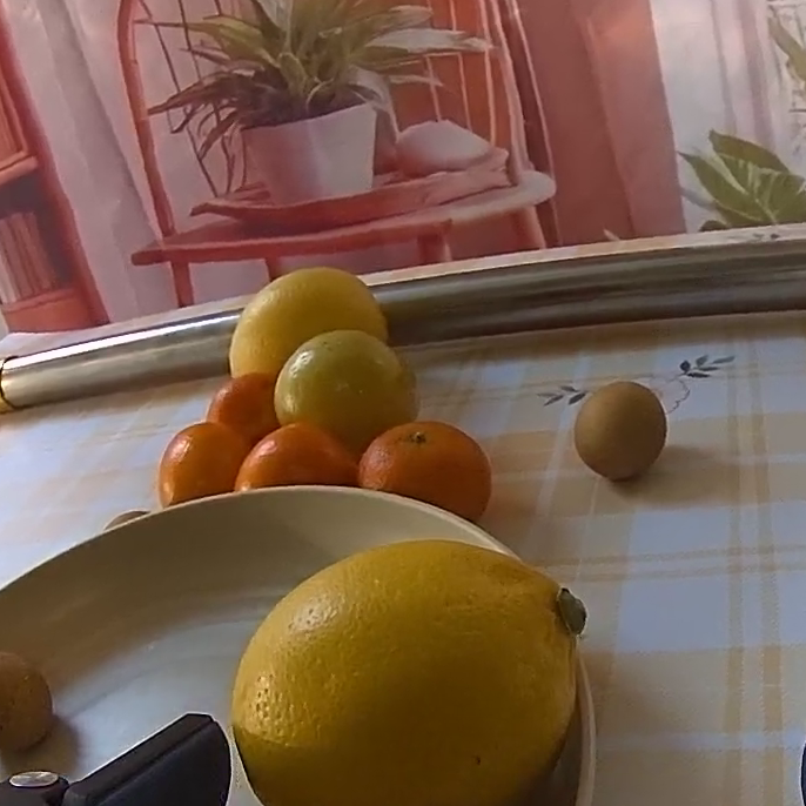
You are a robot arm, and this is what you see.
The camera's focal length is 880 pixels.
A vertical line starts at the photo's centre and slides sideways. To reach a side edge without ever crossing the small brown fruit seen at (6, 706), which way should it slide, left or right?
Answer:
right
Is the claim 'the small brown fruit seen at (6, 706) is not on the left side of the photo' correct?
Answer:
no
